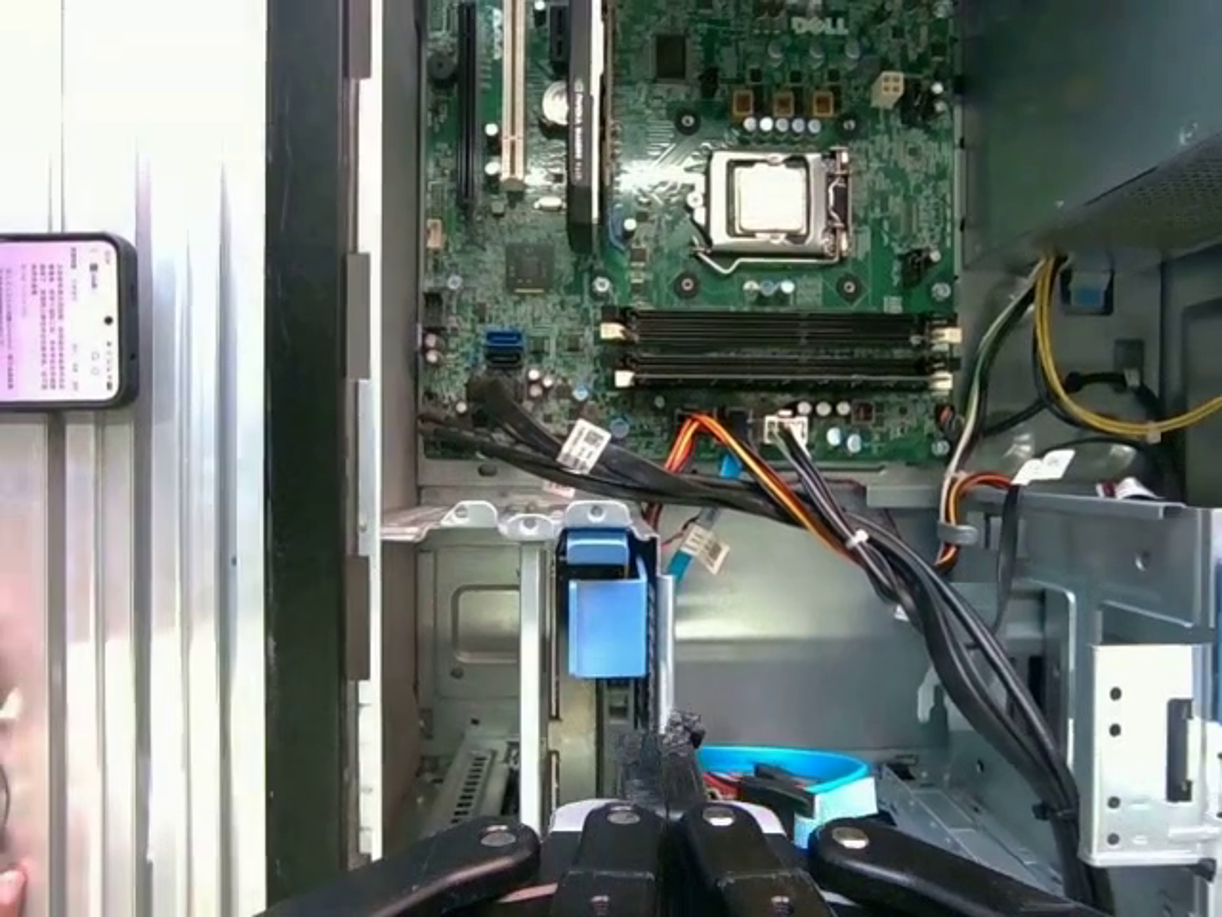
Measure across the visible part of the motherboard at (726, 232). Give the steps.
Actual span ≈ 24.6 cm
Endpoints: (424, 232), (955, 232)
Apparent span = 955 - 424 = 531 px
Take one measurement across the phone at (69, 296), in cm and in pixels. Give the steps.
Actual span ≈ 7.9 cm
Endpoints: (69, 234), (69, 407)
Apparent span = 407 - 234 = 173 px
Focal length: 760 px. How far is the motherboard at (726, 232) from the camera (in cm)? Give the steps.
Depth = focal length · actual span / apparent span = 760 · 24.6 / 531 = 35.2 cm
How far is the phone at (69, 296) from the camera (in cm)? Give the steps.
Depth = focal length · actual span / apparent span = 760 · 7.9 / 173 = 34.7 cm
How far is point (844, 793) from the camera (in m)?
0.170
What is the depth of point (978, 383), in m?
0.351
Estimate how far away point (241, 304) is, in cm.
35.5
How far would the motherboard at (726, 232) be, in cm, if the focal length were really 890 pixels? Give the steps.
Depth = focal length · actual span / apparent span = 890 · 24.6 / 531 = 41.2 cm
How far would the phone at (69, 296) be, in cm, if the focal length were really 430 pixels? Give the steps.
Depth = focal length · actual span / apparent span = 430 · 7.9 / 173 = 19.6 cm
